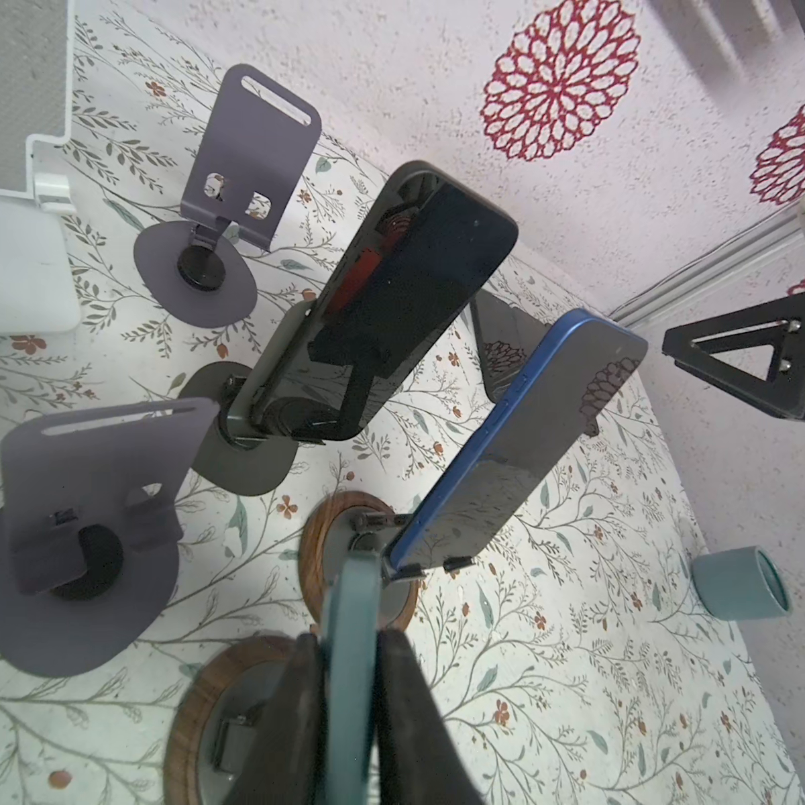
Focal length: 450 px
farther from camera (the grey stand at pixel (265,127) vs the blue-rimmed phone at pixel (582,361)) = the grey stand
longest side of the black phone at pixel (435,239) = 14 centimeters
